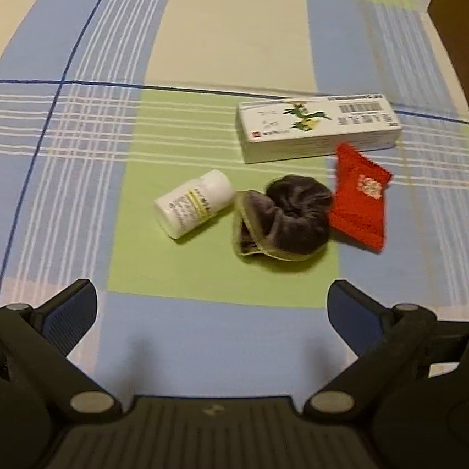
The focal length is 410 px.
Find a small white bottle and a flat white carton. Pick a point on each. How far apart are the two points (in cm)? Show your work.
Small white bottle: pixel (193, 204), depth: about 24.9 cm
Flat white carton: pixel (317, 130), depth: about 28.6 cm
Difference in the image plane: about 10.0 cm
Depth difference = 28.6 - 24.9 = 3.7 cm
Distance = sqrt(difference in the image plane^2 + depth difference^2) = sqrt(10.0^2 + 3.7^2) = 10.7 cm
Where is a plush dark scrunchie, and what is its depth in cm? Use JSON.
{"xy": [282, 226], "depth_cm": 23.2}
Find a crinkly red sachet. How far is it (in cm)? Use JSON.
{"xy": [361, 197], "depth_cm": 26.0}
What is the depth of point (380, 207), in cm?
26.0
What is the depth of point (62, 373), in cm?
6.8
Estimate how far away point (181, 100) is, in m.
0.325
